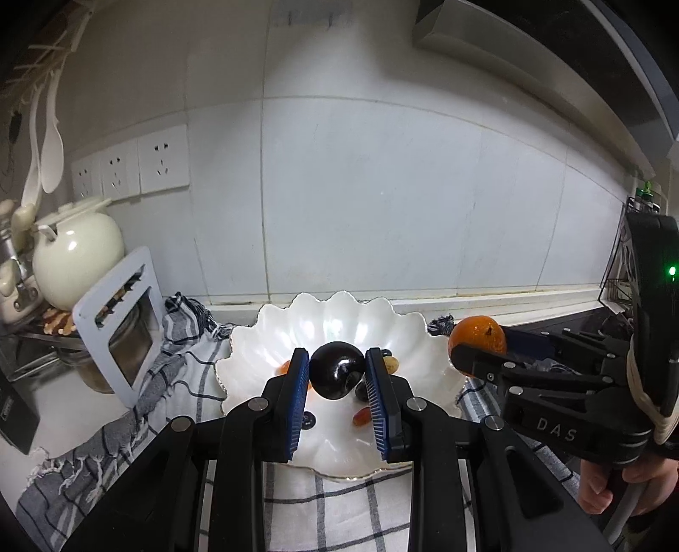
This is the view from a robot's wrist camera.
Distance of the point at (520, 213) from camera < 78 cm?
Yes

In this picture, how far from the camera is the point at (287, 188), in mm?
Approximately 332 mm

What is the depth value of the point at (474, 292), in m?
Approximately 0.465 m

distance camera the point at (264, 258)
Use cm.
Approximately 37.9 cm

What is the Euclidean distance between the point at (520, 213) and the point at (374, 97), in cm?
Approximately 33.6 cm

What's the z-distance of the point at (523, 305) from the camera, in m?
Approximately 0.484 m

